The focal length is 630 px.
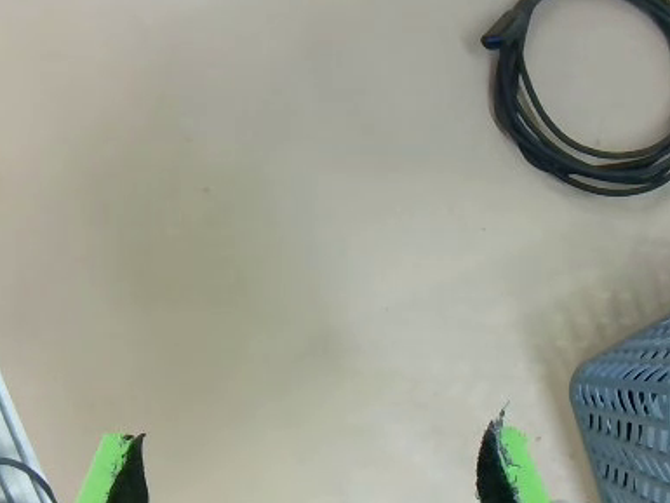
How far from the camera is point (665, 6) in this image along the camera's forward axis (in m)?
0.38

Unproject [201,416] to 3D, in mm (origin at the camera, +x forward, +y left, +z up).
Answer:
(340, 75, -93)

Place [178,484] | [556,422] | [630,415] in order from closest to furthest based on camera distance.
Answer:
[630,415]
[178,484]
[556,422]

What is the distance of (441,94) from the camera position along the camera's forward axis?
1.218ft

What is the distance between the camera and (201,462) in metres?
0.34

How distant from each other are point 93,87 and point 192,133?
70mm

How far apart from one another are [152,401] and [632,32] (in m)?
0.40

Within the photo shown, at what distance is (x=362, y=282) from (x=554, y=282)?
0.12 meters

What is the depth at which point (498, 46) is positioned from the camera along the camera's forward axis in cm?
35.1

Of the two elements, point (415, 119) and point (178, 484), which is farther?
point (415, 119)

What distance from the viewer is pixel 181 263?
1.141 feet

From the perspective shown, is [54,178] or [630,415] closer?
[630,415]

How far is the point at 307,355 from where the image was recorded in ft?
1.14

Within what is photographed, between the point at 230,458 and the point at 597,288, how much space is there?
24.3 centimetres

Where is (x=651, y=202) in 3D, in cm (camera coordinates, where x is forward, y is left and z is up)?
(37.6, -20.8, 3.3)

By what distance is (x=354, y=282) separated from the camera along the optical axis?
0.35 m

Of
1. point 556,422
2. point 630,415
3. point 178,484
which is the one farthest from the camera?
point 556,422

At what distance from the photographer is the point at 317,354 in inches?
13.73

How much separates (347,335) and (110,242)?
14.5 cm

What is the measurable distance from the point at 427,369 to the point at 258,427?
101 mm

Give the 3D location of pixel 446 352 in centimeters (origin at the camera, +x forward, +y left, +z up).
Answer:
(35.5, -6.4, -5.8)

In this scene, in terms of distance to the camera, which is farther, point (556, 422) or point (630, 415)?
point (556, 422)

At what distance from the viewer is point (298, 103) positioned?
36.3cm
